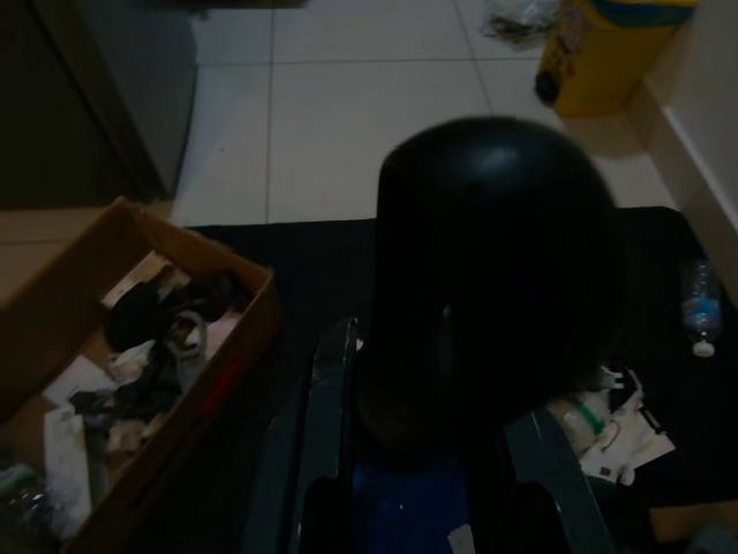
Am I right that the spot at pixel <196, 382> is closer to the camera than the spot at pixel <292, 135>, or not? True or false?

True.

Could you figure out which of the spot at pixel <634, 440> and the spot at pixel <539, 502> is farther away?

The spot at pixel <634, 440>.

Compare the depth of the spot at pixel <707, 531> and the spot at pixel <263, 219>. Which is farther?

The spot at pixel <263, 219>.

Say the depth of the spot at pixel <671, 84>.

About 84.5 cm.

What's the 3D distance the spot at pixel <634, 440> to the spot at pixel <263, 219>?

About 61.2 cm.

